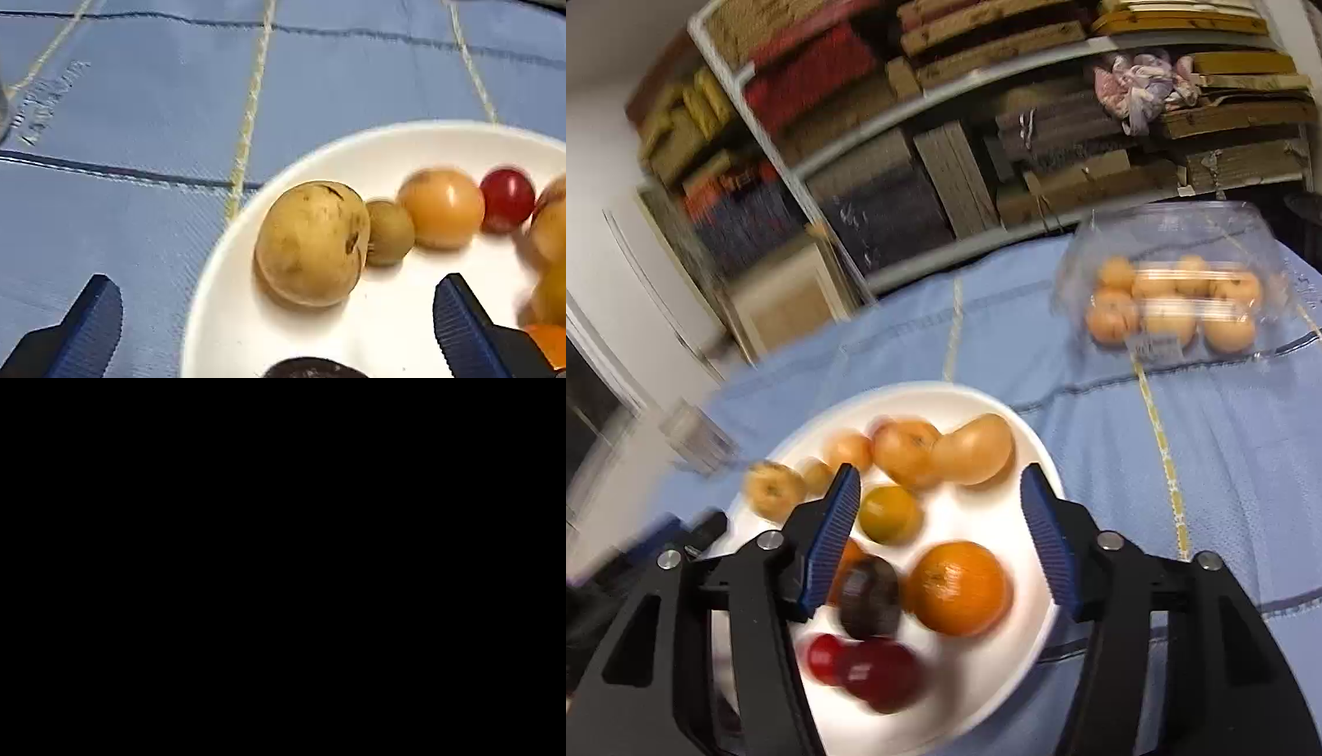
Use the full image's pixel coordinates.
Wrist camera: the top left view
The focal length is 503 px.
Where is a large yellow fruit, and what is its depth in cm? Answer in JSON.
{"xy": [312, 242], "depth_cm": 17.4}
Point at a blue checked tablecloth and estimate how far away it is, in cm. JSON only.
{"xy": [81, 100], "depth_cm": 29.9}
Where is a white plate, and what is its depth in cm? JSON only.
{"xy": [228, 328], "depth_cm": 16.2}
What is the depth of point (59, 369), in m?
0.079
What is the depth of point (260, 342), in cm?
16.9
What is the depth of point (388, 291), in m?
0.203
